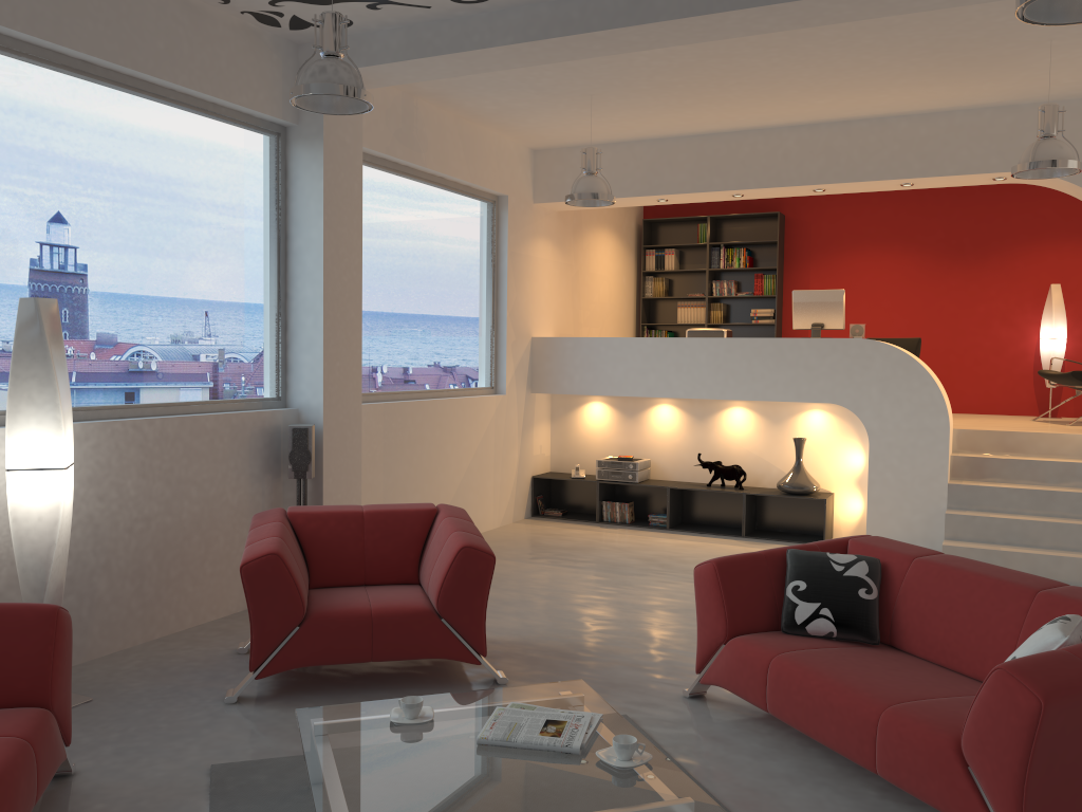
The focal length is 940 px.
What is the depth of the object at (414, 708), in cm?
326.1
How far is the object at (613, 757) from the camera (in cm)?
295.0
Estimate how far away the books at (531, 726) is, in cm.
316.0
